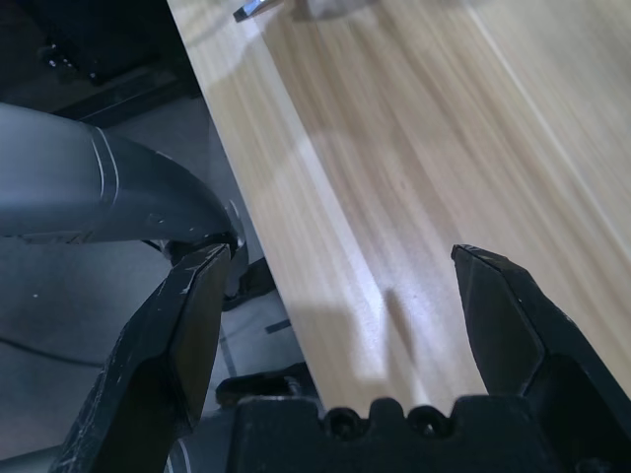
(1) What's the camera depth reading for the spot at pixel (565, 396)?
Solution: Approximately 0.076 meters.
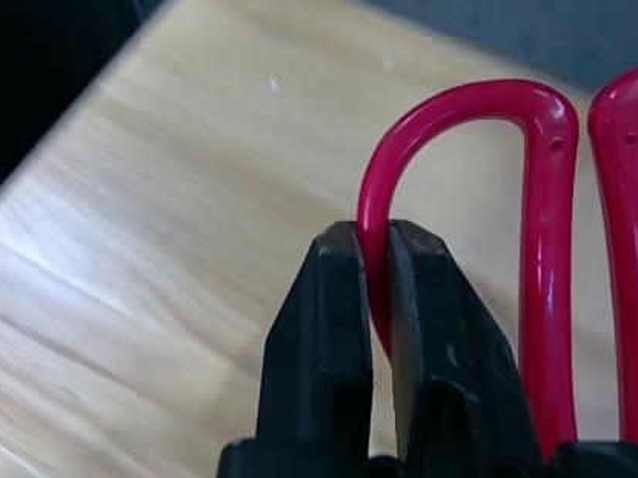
(2) What's the camera depth reading for the spot at pixel (354, 91)?
Solution: Approximately 0.270 meters.
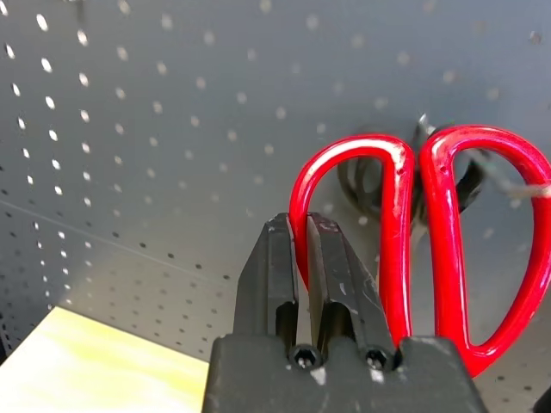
(3) What's the camera depth reading for the spot at pixel (136, 308)?
Solution: Approximately 0.322 meters.
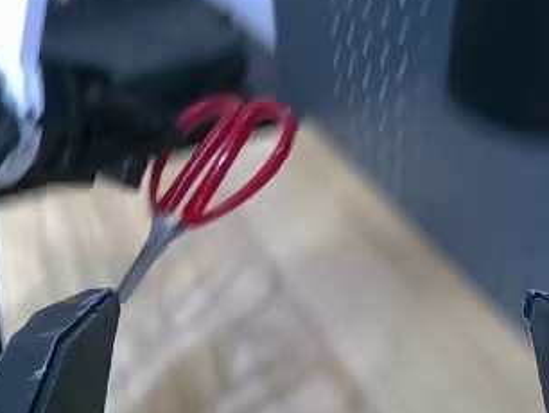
(4) What's the camera depth reading for the spot at pixel (284, 266)?
Solution: Approximately 0.500 meters.
